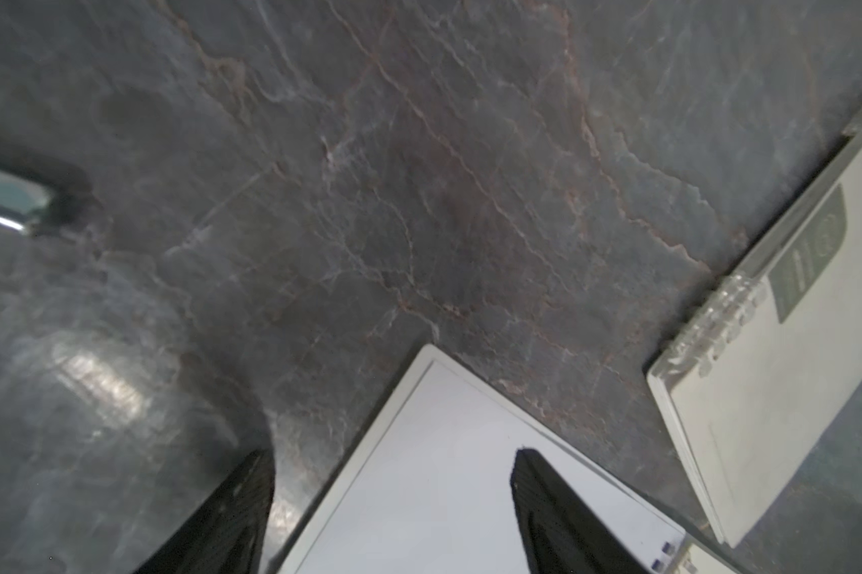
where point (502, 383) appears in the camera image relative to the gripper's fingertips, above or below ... above
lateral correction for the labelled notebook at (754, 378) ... 0.174 meters right
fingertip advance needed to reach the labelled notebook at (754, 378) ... 0.062 meters
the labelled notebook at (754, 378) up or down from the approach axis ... down
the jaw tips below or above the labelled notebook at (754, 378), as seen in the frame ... below
